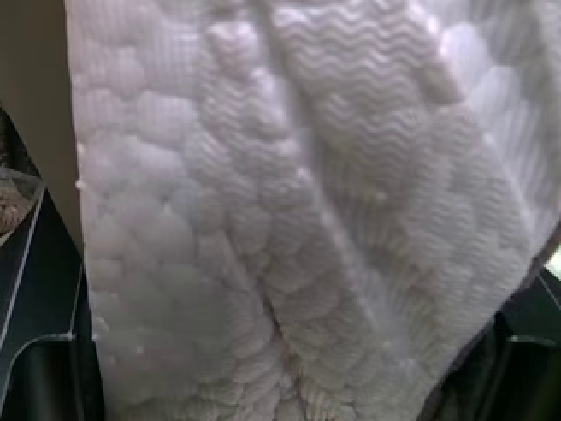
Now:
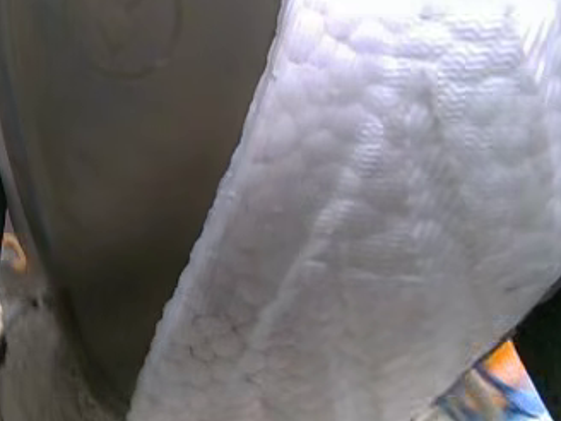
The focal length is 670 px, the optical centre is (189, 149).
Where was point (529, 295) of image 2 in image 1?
on the gripper
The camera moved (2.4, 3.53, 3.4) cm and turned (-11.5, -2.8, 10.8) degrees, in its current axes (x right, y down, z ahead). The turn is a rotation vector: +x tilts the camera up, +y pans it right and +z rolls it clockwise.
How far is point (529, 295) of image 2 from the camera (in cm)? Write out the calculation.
Same point in image 1: it moves with the camera, so can't triangulate
Estimated depth ~ 7.0 cm
